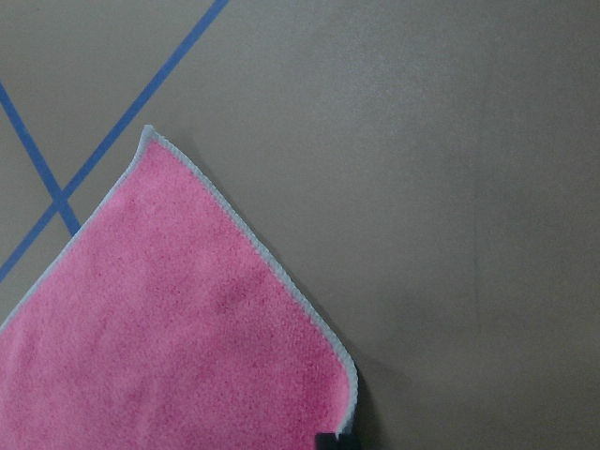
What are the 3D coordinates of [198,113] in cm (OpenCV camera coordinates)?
(-6.4, -6.9, 27.1)

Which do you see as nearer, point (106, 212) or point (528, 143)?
point (528, 143)

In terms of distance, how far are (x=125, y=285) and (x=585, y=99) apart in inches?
9.96

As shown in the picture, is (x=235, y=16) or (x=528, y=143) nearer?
(x=528, y=143)

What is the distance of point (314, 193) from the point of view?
223 mm

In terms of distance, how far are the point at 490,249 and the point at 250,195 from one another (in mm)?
125

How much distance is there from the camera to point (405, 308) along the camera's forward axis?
7.50 inches

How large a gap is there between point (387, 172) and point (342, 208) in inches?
1.09

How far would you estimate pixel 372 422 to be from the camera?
18.5cm

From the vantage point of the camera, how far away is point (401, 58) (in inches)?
8.61

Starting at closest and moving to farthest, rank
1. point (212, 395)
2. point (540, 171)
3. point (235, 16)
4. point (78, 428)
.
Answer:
point (540, 171), point (212, 395), point (78, 428), point (235, 16)

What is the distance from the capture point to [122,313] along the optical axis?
255 millimetres

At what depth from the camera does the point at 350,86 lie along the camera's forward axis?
228 mm

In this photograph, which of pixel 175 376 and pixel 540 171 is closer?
pixel 540 171

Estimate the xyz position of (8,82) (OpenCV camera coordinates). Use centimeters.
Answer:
(-25.8, -12.4, 38.1)

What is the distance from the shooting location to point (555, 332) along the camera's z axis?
164mm

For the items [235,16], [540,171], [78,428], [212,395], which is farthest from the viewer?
[235,16]

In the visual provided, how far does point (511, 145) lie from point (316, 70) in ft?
0.362

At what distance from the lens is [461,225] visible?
0.188 metres

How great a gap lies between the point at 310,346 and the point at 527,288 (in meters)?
0.095

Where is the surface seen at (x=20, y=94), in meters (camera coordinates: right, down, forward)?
(-0.239, -0.110, 0.368)

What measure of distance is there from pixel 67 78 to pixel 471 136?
31.0 centimetres

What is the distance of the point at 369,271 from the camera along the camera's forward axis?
20.1 cm
